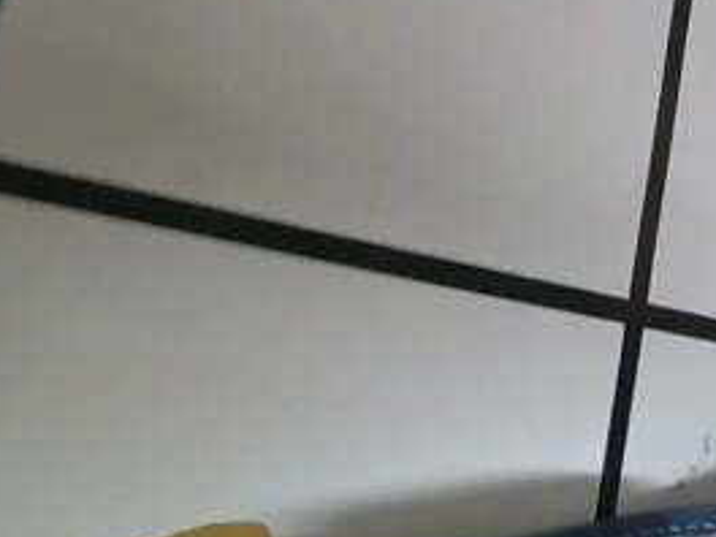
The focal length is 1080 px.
- When you look at this picture and think about how far things are from the camera, which would you say is nearer, the point at 277,234 or the point at 654,334? Reply in plain English.
- The point at 277,234 is nearer the lens.
- Determine whether the point at 527,245 is positioned at a distance of less than 3 inches from the camera. (yes/no)
- No
- Camera distance of the point at 562,467? Round it. Reply in plain English.
- About 6 inches.
- Say the depth of the point at 229,362. Round it. Reply in plain English.
- Looks like 5 inches.
- Say the depth of the point at 565,527. Round it. Reply in plain English.
- It's roughly 6 inches from the lens.
